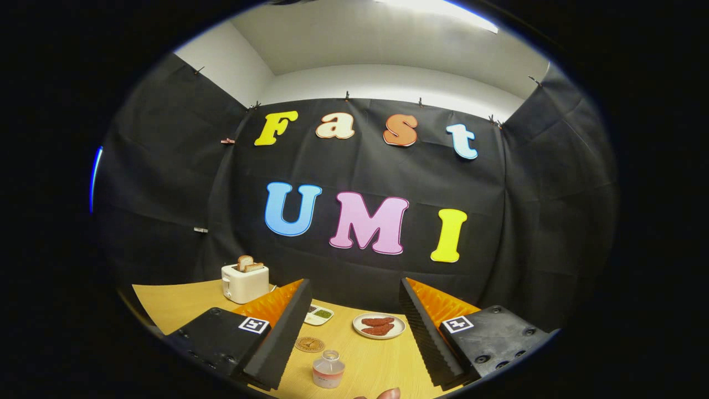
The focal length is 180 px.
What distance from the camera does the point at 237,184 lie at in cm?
97.0

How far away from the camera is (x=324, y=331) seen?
447 millimetres

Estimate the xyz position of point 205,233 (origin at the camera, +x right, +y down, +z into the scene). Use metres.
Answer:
(-1.031, 0.201, 0.868)

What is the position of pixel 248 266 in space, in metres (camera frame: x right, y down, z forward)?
(-0.444, 0.271, 0.588)

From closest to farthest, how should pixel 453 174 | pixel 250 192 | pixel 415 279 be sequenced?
1. pixel 415 279
2. pixel 453 174
3. pixel 250 192

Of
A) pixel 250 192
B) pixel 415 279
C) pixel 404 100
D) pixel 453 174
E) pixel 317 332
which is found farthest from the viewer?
pixel 404 100

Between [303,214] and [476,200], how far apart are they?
0.889 meters

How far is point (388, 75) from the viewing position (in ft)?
3.852

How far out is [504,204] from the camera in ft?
2.559

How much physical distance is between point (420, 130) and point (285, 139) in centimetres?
82.3

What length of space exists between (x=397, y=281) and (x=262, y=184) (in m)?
0.937

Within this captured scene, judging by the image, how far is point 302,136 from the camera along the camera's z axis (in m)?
0.996

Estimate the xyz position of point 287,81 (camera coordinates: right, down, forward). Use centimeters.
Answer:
(-73.1, -145.0, 129.6)

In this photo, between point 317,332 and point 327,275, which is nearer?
point 317,332

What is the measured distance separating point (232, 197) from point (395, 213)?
100.2 centimetres

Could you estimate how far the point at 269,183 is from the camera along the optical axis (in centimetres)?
93.7

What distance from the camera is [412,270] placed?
767mm

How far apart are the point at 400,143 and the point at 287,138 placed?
27.33 inches

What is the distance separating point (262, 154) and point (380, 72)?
4.278 feet

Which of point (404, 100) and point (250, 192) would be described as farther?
point (404, 100)

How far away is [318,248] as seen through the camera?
0.830 m

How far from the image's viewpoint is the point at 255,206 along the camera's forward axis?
3.015ft

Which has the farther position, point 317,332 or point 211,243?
point 211,243
